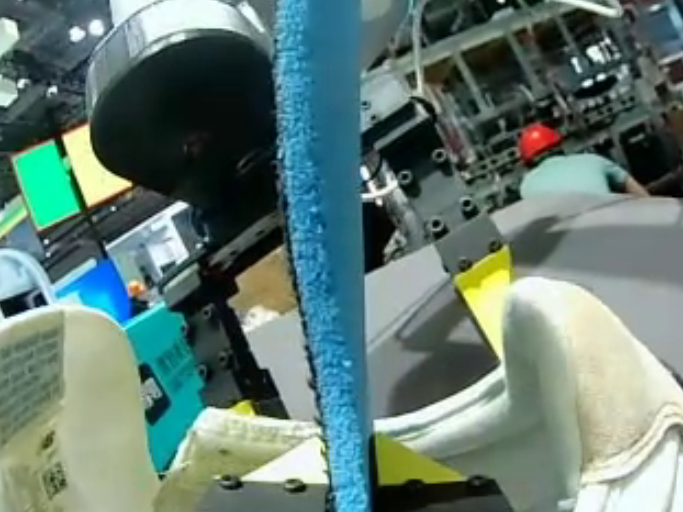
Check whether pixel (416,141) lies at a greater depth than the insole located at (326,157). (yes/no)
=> yes
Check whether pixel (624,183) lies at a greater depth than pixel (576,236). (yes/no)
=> yes
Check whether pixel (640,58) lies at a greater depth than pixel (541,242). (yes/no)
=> yes
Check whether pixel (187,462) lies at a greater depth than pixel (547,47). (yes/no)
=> no
